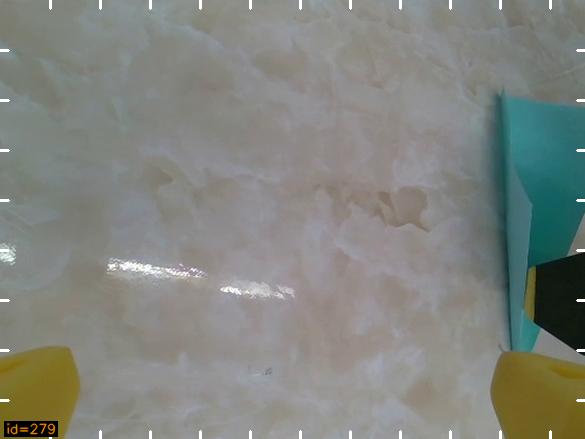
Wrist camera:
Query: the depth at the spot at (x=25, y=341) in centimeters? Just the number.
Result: 16.4
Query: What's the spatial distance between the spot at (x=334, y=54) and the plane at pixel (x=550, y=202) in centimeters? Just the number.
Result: 19.8
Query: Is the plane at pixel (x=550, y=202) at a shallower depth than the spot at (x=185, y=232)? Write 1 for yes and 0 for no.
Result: 0
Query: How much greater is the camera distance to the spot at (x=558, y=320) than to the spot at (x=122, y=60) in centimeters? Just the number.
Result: 4.5
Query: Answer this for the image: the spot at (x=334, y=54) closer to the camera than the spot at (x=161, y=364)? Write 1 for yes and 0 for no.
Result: 0
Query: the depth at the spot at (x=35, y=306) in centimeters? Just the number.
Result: 16.6
